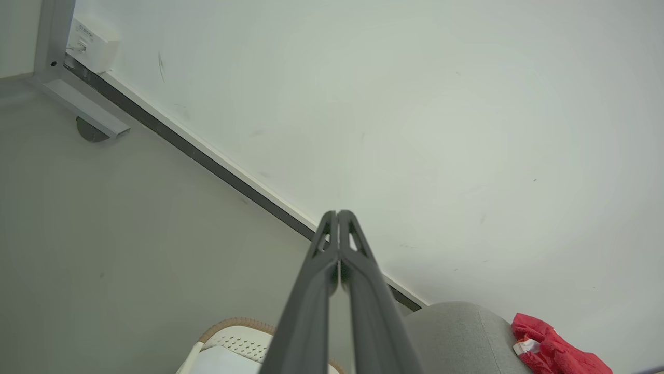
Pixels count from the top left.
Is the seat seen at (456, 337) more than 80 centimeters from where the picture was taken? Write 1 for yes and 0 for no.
0
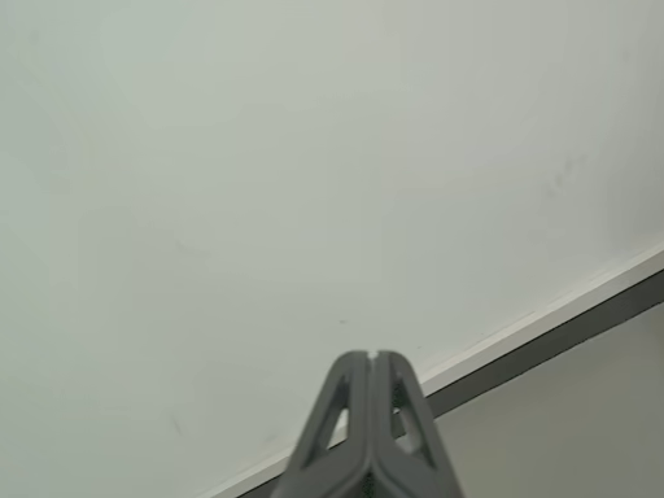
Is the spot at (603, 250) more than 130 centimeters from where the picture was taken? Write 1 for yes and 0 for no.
0
